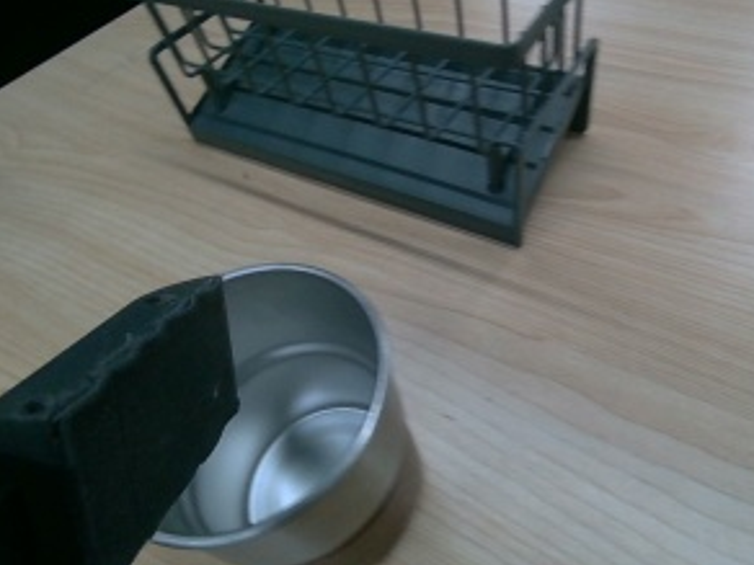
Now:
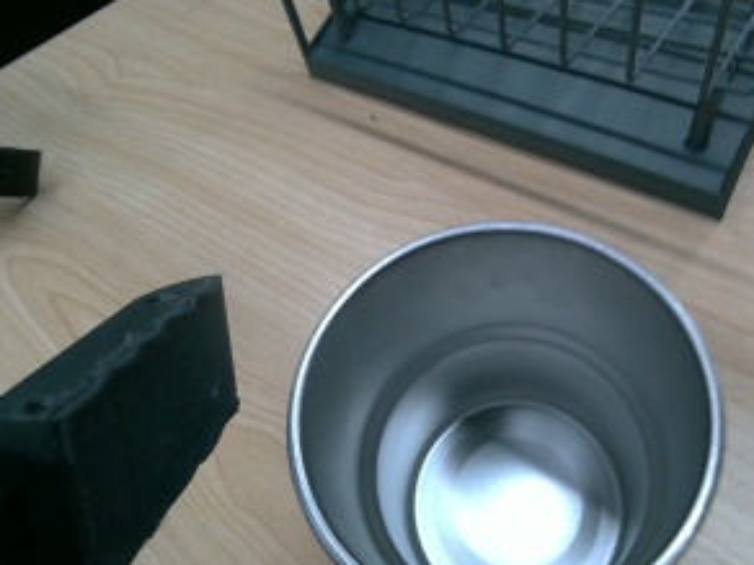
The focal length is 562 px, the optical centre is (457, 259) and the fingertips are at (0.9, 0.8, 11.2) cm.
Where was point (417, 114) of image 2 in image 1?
[283, 171]
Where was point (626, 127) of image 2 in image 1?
[444, 175]
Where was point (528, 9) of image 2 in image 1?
[361, 81]
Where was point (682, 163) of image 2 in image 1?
[485, 203]
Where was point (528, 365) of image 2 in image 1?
[338, 377]
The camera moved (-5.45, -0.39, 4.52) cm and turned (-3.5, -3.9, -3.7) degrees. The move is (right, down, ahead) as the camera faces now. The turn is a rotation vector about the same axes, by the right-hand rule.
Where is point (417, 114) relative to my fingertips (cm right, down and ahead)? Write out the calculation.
In image 1: (283, 171)
Lens distortion: small
Without the rotation = (283, 171) rotated by (3.5, 3.9, 3.7) degrees = (329, 128)
Parallax in x = 329 - 417 = -88 px
Pixels from centre = 329 - 457 = -128 px
Depth = (focal length * move right - pixels from centre * move ahead) / parallax = (562 * (-5.45) - (-128) * 4.52) / (-88) = (-3062.9 - (-578.56)) / (-88) = -2484.34 / (-88) = 28.2 cm
Right of the camera = (x - centre x) * depth / focal length = (417 - 457) * 28.2 / 562 = -2.0 cm
Down from the camera = (y - centre y) * depth / focal length = (114 - 259) * 28.2 / 562 = -7.3 cm
From the fingertips = (right, down, depth) - fingertips = (-2.0, -7.3, 28.2) - (0.9, 0.8, 11.2) = (-2.9, -8.1, 17.0) cm
Is that point where the fingertips would close? no
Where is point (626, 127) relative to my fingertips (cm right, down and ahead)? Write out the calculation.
In image 1: (444, 175)
Lens distortion: small
Without the rotation = (444, 175) rotated by (3.5, 3.9, 3.7) degrees = (489, 140)
Parallax in x = 489 - 626 = -137 px
Pixels from centre = 489 - 457 = 32 px
Depth = (focal length * move right - pixels from centre * move ahead) / parallax = (562 * (-5.45) - 32 * 4.52) / (-137) = (-3062.9 - 144.64) / (-137) = -3207.54 / (-137) = 23.4 cm
Right of the camera = (x - centre x) * depth / focal length = (626 - 457) * 23.4 / 562 = 7.0 cm
Down from the camera = (y - centre y) * depth / focal length = (127 - 259) * 23.4 / 562 = -5.5 cm
From the fingertips = (right, down, depth) - fingertips = (7.0, -5.5, 23.4) - (0.9, 0.8, 11.2) = (6.1, -6.3, 12.2) cm
Is that point where the fingertips would close? no
